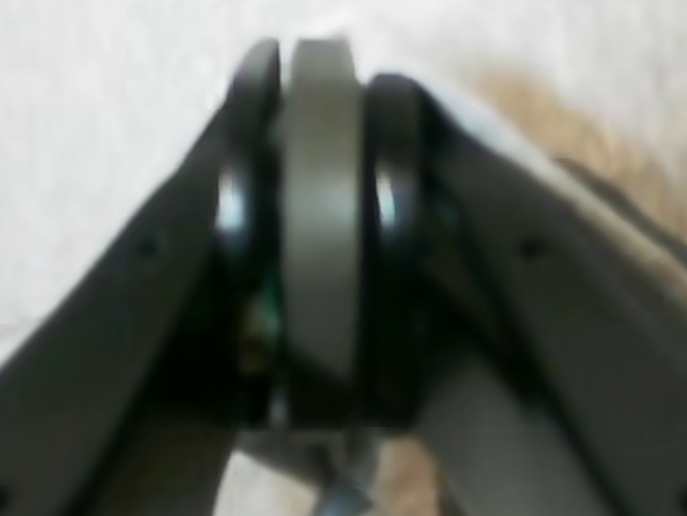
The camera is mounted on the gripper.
* **viewer distance to the point at (214, 17):** 22 centimeters
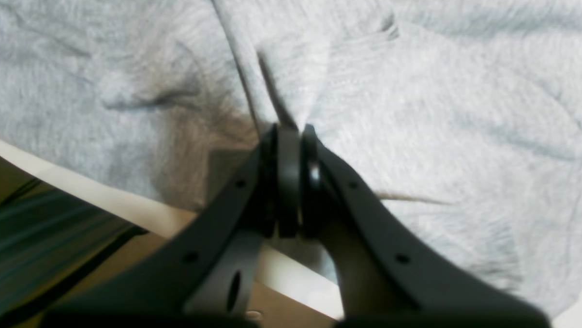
* **viewer distance to the point at (228, 147):** 14 centimeters
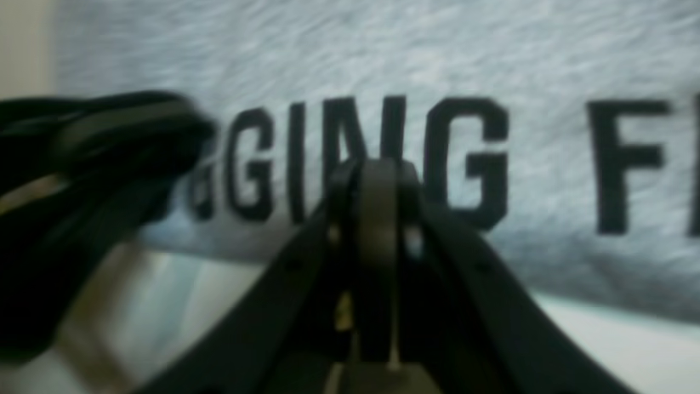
* **viewer distance to the point at (415, 53):** 17 centimeters
